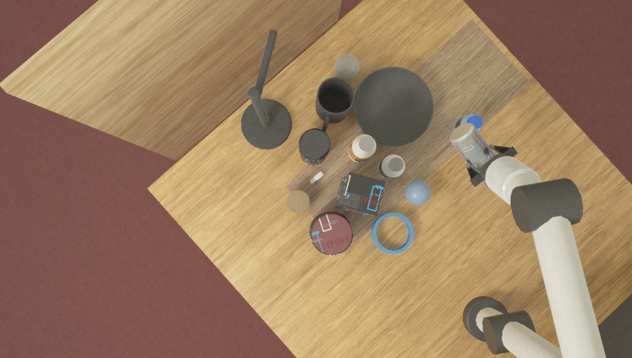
### Determine whether the cylinder near (298,201) is located at a distance greater than 200 cm from the camera. Reply YES or NO.
NO

### Is the gap between the camera and the point at (277,67) smaller than 100 cm? Reply YES or NO.
NO

### Which has the larger depth value, the point at (273,12) or the box near (360,194)?
the point at (273,12)

### Tell me how far into the scene the bottle near (362,148) sits, measured from the camera.
105.5 cm

### Check: the point at (409,92) nearer than 80 cm to camera? Reply YES or NO.
NO

### Pick the farther one: the point at (389,71) or the point at (269,340).
the point at (269,340)

### Along the viewing direction, how far away is the point at (505,356)?
118.4 cm

### What's the 3D distance the bottle near (362,148) to the box near (360,194)?
10.6 cm

